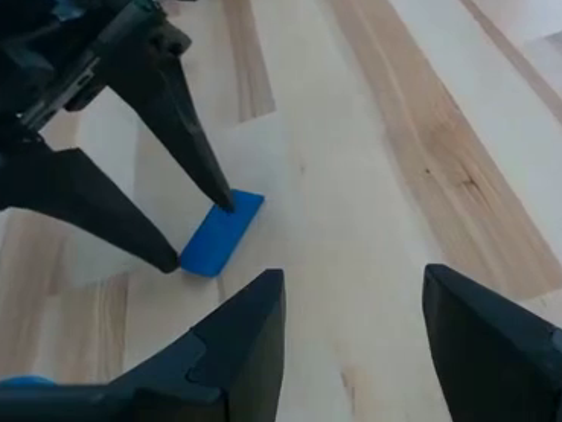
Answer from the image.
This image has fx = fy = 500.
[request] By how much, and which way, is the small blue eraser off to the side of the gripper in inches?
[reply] Roughly 2.0 in to the left.
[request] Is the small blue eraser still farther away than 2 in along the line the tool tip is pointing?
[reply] Yes.
